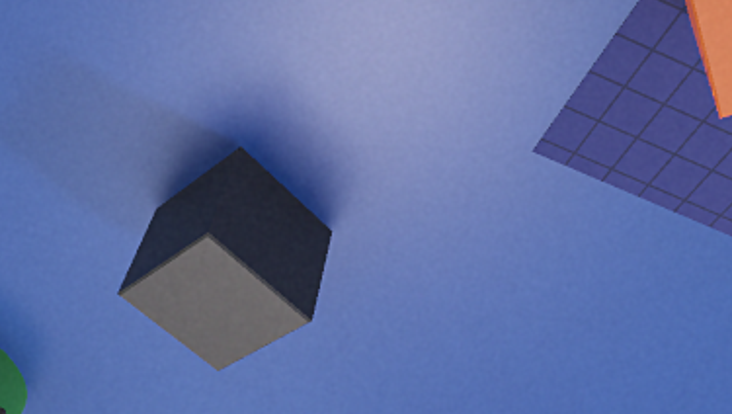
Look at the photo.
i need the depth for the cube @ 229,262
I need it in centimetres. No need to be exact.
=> It's 19 centimetres away.
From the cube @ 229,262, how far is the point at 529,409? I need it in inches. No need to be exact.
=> Roughly 4 inches.
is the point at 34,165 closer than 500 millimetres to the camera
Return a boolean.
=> True
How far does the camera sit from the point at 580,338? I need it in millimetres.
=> I'd say 237 millimetres.
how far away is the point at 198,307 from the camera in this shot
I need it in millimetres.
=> Approximately 199 millimetres.
